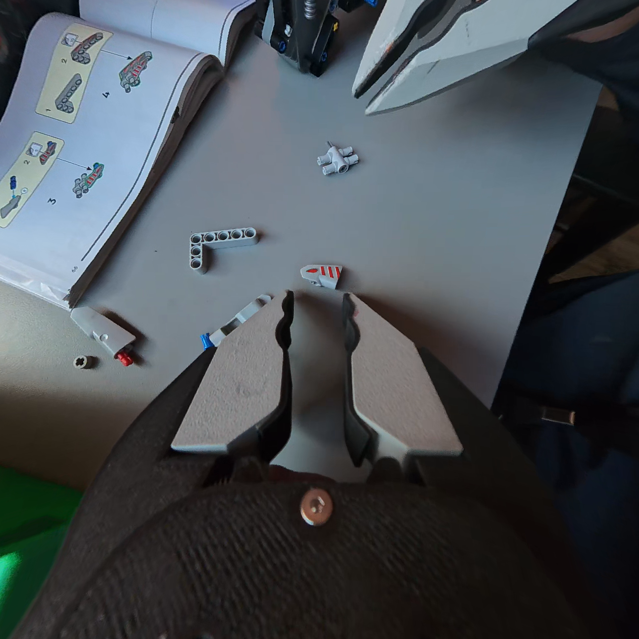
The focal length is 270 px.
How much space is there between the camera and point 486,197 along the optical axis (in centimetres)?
17.0

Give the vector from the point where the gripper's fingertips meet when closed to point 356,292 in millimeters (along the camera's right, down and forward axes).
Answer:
(22, -1, 5)

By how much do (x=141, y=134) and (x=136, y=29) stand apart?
10.3 cm

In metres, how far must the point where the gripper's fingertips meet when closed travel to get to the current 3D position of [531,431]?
0.15

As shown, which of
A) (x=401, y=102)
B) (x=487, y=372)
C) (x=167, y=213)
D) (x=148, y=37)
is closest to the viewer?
(x=401, y=102)

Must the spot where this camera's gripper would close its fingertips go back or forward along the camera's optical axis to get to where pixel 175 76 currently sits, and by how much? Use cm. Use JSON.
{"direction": "forward", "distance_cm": 2.1}

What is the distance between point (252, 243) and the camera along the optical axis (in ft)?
0.54

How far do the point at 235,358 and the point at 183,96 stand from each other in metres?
0.19

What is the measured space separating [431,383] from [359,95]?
0.14 metres

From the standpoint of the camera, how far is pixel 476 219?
167 millimetres

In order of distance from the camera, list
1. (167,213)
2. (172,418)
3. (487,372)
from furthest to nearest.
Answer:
1. (167,213)
2. (487,372)
3. (172,418)

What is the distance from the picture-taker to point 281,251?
165 millimetres

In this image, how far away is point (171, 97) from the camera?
172 mm

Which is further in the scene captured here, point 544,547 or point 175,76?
point 175,76

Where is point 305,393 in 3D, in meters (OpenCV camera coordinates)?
(-0.008, 0.040, 0.145)

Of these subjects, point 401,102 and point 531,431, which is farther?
point 531,431

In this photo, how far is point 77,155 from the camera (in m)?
0.18

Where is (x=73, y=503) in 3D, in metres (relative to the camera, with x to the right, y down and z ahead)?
(-0.112, 0.083, 0.121)

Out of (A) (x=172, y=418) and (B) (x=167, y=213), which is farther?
(B) (x=167, y=213)

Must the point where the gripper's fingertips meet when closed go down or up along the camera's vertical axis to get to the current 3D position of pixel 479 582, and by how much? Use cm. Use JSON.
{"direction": "down", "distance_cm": 5.6}

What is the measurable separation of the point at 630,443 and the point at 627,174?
0.905ft

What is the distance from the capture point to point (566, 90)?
0.617ft

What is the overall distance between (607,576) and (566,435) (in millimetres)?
59

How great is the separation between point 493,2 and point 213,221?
0.16 m

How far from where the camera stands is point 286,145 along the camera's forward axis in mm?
183

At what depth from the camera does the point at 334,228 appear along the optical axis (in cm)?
16.8

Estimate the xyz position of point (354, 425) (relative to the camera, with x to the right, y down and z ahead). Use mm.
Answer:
(9, 28, 72)
